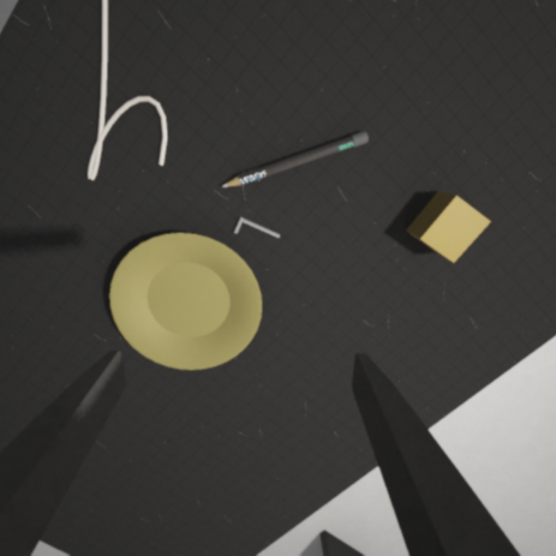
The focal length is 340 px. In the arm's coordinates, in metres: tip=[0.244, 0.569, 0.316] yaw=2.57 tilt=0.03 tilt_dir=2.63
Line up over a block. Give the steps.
Block: at (448, 225)
Spot straight below the gripper: (249, 222)
Offset right in the picture ≈ 0.193 m
Offset up in the picture ≈ 0.004 m
Picture right, in the arm's axes = (cos(yaw), sin(yaw)) = (cos(2.57), sin(2.57)) = (-0.841, 0.541)
Picture up, in the arm's axes = (-sin(yaw), cos(yaw)) = (-0.541, -0.841)
Move = offset right × picture right + offset up × picture up = 0.193 × (-0.841, 0.541) + 0.004 × (-0.541, -0.841) = (-0.164, 0.101) m
New position = tip + move = (0.244, 0.569) + (-0.164, 0.101) = (0.080, 0.670) m
Length of the move = √((-0.164)² + 0.101²) = 0.193 m
Lined up before the move (within 0.02 m)? 0.193 ≥ 0.02, so no
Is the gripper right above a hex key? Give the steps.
Hex key: at (256, 226)
Spot straight below the gripper: (249, 222)
Offset right in the picture ≈ 0.007 m
Offset up in the picture ≈ -0.004 m
Picture right, in the arm's axes = (cos(yaw), sin(yaw)) = (cos(2.57), sin(2.57)) = (-0.841, 0.541)
Picture up, in the arm's axes = (-sin(yaw), cos(yaw)) = (-0.541, -0.841)
Move = offset right × picture right + offset up × picture up = 0.007 × (-0.841, 0.541) + (-0.004) × (-0.541, -0.841) = (-0.004, 0.007) m
New position = tip + move = (0.244, 0.569) + (-0.004, 0.007) = (0.240, 0.576) m
Length of the move = √((-0.004)² + 0.007²) = 0.008 m
Lined up (within 0.02 m)? 0.008 < 0.02, so yes
